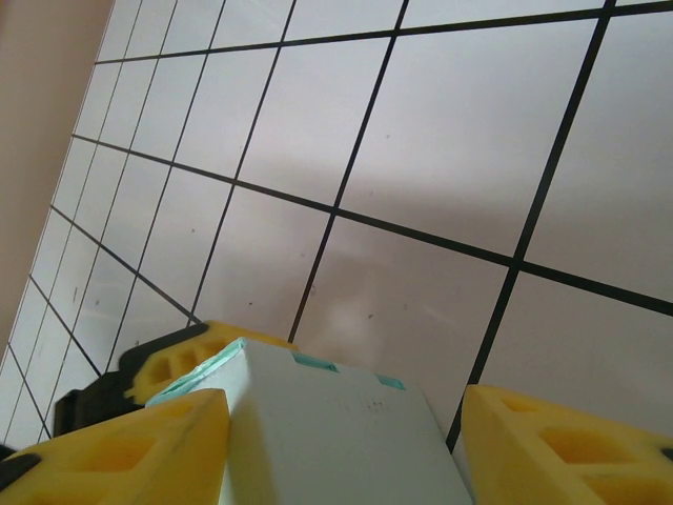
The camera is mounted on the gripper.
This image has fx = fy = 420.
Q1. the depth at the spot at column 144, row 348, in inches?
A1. about 6.8 in

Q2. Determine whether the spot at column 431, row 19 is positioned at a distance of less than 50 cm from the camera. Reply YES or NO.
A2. YES

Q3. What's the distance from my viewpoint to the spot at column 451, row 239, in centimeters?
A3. about 17.9 cm

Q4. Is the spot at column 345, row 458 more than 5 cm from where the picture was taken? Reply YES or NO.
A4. YES

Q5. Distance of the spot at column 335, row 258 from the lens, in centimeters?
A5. about 21.9 cm

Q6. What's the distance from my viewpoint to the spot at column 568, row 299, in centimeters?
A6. about 14.6 cm

